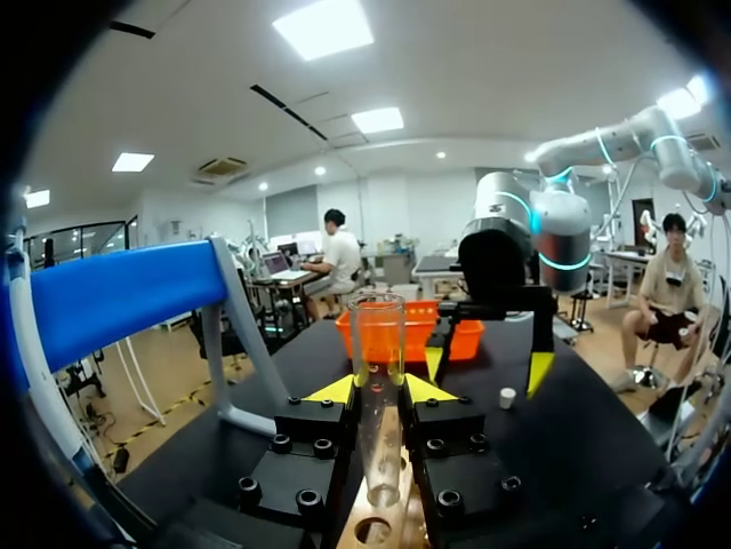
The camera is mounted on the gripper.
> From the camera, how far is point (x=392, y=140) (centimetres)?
It's 336.3 centimetres away.
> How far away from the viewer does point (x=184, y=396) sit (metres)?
It's roughly 1.368 metres from the lens.
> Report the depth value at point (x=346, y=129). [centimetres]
Roughly 290.0 centimetres.
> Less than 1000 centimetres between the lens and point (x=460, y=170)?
yep
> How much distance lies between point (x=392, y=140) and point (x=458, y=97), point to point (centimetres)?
Just about 147.3 centimetres.
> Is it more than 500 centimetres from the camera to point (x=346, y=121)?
nope
